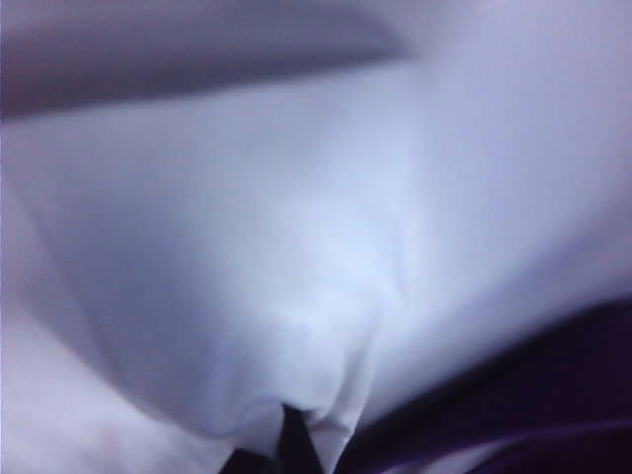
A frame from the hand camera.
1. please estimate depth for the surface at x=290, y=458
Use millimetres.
79mm.
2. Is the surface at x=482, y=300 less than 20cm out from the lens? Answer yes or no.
Yes
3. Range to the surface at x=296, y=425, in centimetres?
About 8.7cm.
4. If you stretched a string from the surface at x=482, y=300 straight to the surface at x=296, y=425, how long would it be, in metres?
My estimate is 0.070m.
